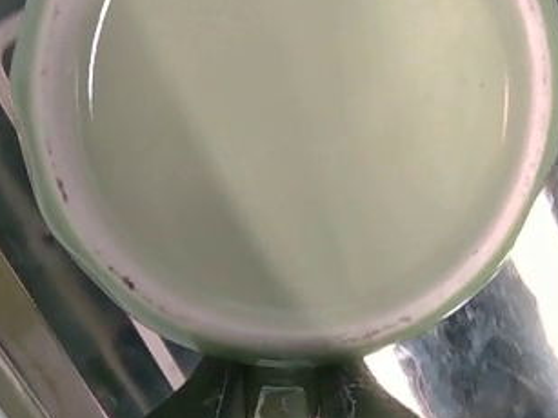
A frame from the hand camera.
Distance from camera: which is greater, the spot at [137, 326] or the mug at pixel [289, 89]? The spot at [137, 326] is farther.
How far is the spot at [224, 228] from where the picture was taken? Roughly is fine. Looks like 101 mm.
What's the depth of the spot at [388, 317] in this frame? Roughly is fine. Estimated at 104 mm.
